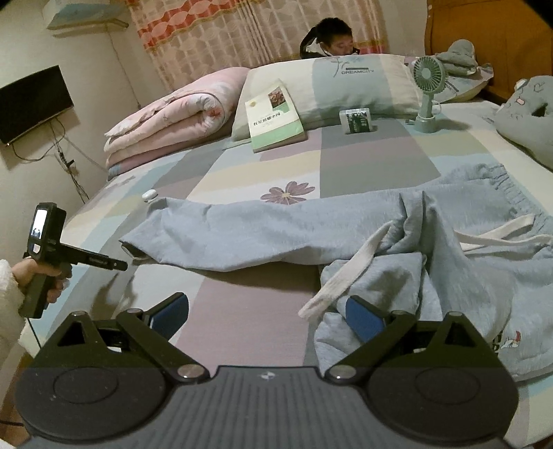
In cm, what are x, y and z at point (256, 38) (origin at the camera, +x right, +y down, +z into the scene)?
(-11.6, -186.1, 187.1)

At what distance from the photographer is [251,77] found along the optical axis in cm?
88.5

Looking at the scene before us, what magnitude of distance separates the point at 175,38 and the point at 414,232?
2.85 meters

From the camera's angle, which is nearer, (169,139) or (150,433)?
(150,433)

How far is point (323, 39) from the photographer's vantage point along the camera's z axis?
106.2 cm

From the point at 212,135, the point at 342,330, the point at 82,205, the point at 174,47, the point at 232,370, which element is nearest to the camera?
the point at 232,370

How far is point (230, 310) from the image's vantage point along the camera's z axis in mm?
328

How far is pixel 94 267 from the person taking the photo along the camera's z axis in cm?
54.7

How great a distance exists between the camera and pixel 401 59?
718mm

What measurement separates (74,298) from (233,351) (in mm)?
467

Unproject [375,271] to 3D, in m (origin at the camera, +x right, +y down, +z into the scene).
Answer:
(0.084, 0.027, 0.190)

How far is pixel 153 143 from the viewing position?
1.12 meters

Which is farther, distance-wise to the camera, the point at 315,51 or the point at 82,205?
the point at 82,205

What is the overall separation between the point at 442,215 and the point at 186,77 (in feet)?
9.15

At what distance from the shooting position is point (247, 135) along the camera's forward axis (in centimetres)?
86.7

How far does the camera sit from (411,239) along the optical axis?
0.655 ft

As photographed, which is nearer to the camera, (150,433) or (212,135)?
(150,433)

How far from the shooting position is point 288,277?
0.34 m

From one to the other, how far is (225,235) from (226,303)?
0.429ft

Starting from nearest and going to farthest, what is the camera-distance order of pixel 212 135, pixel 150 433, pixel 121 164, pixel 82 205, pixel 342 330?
pixel 150 433
pixel 342 330
pixel 212 135
pixel 121 164
pixel 82 205

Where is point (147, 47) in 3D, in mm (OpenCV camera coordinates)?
(-1304, -2044, 1971)

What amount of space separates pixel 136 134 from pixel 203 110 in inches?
16.12

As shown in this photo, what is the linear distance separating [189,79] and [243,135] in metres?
1.98
